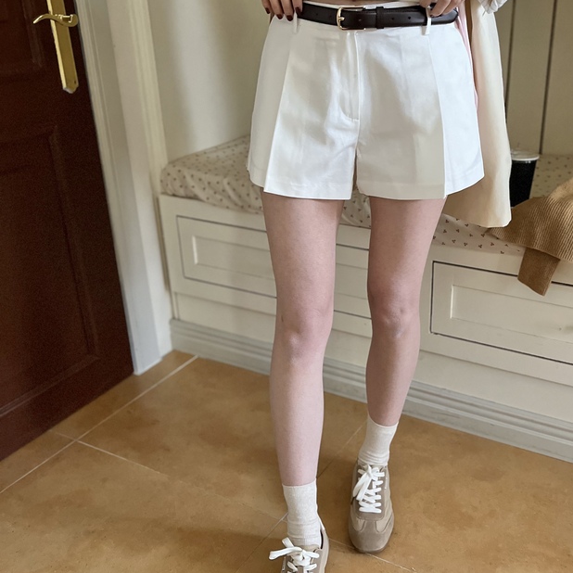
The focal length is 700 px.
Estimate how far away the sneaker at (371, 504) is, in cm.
147.2
